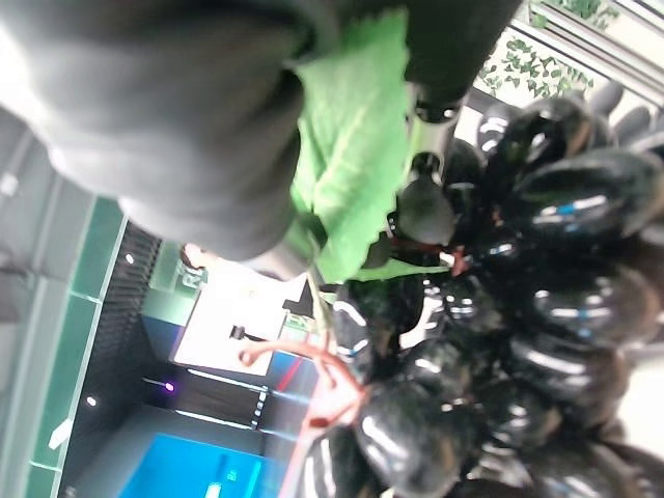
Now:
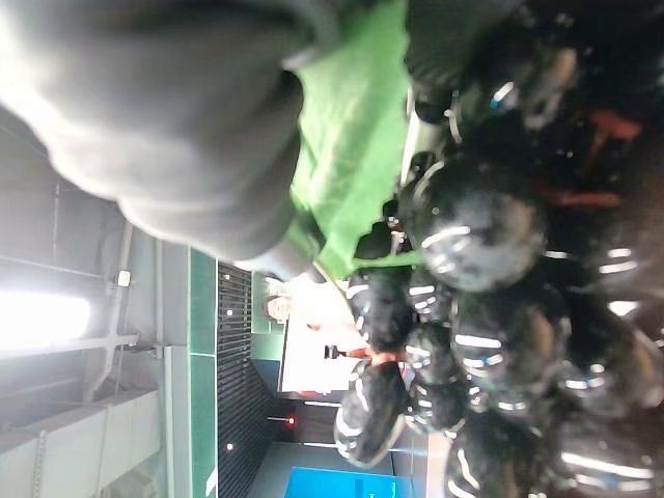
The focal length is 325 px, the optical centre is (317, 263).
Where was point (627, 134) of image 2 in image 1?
moved
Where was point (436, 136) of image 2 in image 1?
moved
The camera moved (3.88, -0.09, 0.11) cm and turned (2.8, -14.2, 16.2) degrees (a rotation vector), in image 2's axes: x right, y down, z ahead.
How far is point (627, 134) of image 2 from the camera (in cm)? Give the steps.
In image 1: it moved, so can't triangulate
Depth by eye ≈ 6.7 cm
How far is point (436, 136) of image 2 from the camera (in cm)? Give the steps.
In image 1: it moved, so can't triangulate
Depth by eye ≈ 8.5 cm
